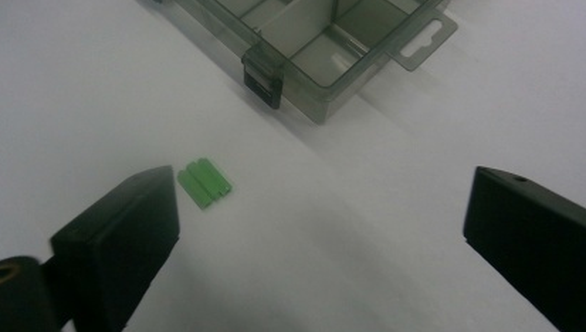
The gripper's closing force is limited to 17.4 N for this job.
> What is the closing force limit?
17.4 N
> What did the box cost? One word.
Unknown
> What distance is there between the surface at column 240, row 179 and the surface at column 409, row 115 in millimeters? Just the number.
107
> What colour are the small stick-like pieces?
Green
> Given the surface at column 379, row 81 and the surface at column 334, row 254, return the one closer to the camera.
surface at column 334, row 254
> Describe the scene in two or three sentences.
A see-through plastic box with compartments and a dark latch sits at the top of a pale surface. A few small green stick-like pieces lie side by side below it. Dark gripper fingers show at the left and right edges.
